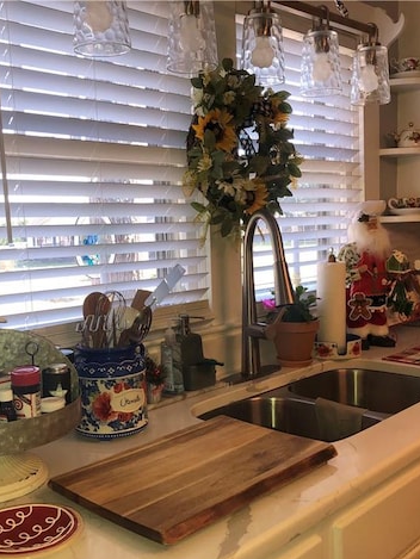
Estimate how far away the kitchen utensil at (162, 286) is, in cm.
142.1
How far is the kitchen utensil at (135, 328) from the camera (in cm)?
131.5
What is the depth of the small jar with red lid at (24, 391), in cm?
101.5
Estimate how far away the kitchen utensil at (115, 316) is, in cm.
130.6
